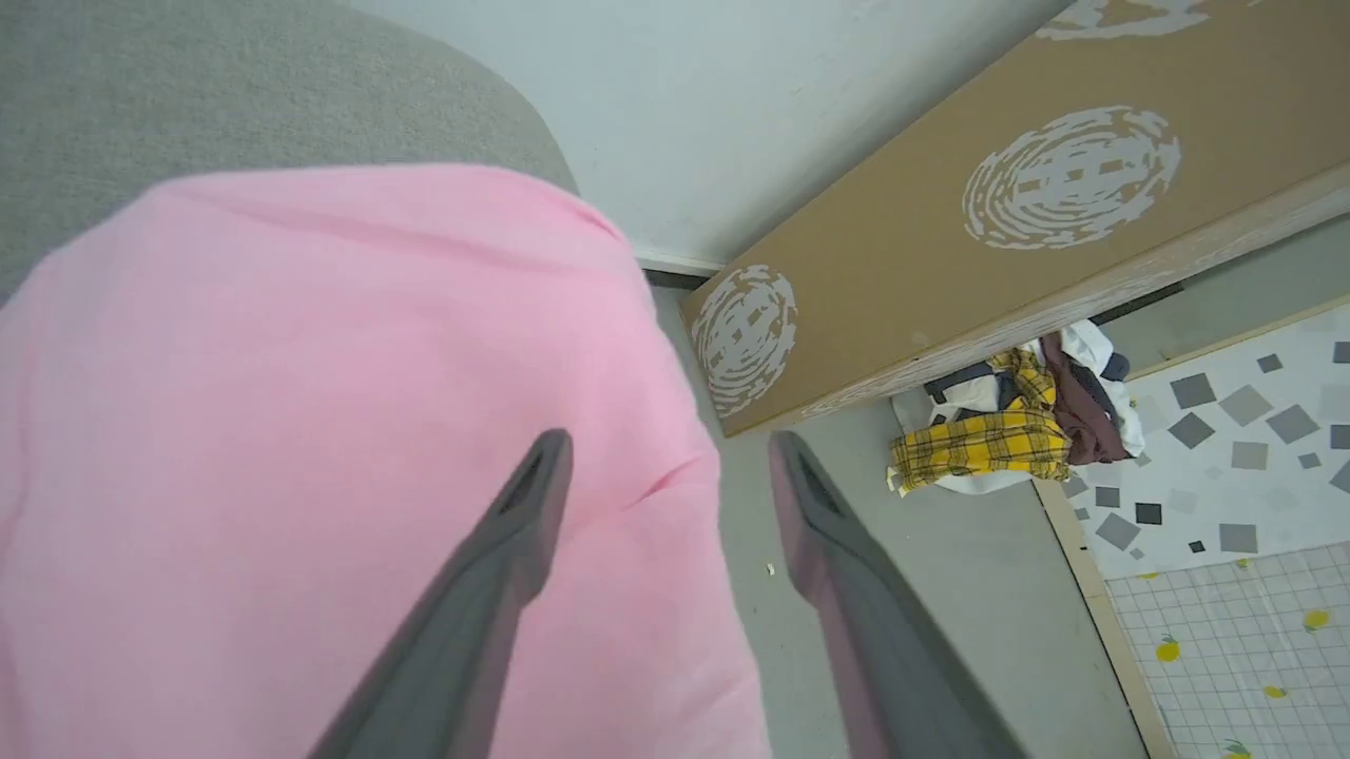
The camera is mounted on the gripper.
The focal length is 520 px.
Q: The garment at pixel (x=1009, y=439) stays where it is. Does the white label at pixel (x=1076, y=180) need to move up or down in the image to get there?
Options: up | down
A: down
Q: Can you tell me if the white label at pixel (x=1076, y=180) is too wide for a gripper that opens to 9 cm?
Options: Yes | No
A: Yes
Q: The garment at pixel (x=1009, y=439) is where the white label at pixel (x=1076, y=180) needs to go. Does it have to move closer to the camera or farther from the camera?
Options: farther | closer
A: farther
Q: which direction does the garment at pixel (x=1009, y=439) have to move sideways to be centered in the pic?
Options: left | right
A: left
